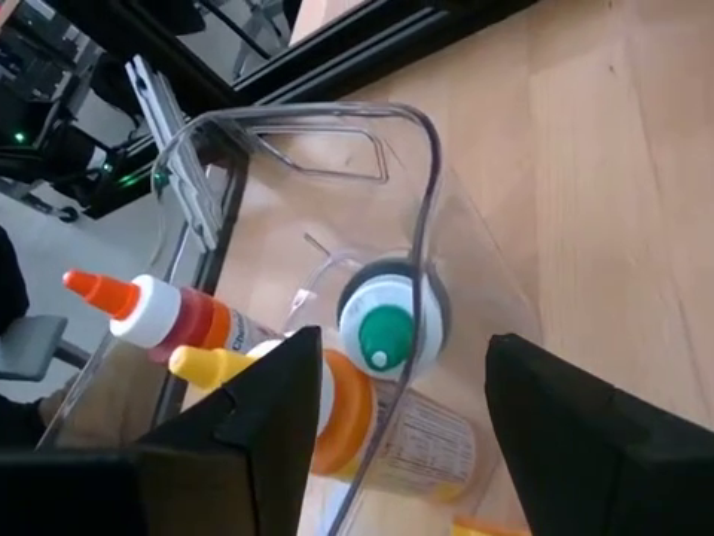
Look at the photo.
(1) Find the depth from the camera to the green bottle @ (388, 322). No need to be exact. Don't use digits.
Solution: twelve centimetres
